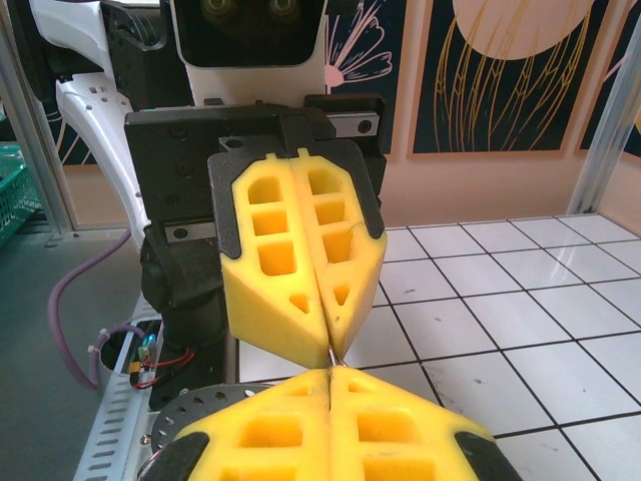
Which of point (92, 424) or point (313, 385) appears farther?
point (92, 424)

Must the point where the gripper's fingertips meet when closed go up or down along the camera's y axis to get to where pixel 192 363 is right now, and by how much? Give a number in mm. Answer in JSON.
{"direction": "down", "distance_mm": 92}

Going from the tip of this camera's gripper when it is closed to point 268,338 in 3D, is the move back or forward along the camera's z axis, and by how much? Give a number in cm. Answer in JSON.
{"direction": "forward", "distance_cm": 2.2}

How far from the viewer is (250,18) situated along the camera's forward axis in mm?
119

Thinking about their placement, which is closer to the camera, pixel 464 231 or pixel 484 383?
pixel 484 383

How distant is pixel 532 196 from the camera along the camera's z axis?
81.7 centimetres

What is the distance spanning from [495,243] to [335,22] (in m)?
0.442

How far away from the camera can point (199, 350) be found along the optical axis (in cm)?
43.1

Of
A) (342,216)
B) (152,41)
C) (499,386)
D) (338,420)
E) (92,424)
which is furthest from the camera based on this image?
(499,386)

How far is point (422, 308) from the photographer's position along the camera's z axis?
0.522 meters

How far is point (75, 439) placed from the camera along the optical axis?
35.3cm

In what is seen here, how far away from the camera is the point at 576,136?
771 millimetres

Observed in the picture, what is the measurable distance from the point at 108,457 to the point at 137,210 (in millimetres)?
219

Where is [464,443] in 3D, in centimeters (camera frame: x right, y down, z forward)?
(2.2, 3.0, 6.0)

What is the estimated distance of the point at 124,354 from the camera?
443 mm

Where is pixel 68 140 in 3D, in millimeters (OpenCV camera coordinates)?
(-403, -166, 627)

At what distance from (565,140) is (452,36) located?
32.7 centimetres

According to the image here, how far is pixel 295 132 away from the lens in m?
0.138

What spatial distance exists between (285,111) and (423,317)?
41.2cm

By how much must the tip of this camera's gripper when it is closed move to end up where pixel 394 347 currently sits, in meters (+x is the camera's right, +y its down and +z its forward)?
(0.084, 0.085, 0.367)

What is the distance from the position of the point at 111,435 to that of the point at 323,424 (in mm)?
376

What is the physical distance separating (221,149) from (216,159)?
0.015 meters

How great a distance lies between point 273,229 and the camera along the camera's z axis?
12.3cm

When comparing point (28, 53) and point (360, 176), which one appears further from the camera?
point (28, 53)

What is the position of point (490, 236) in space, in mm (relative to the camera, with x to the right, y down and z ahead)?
(297, -13, 689)

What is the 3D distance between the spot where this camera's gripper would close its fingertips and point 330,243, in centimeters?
4.4

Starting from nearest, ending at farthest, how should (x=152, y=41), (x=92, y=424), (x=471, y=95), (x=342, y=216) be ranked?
1. (x=342, y=216)
2. (x=152, y=41)
3. (x=92, y=424)
4. (x=471, y=95)
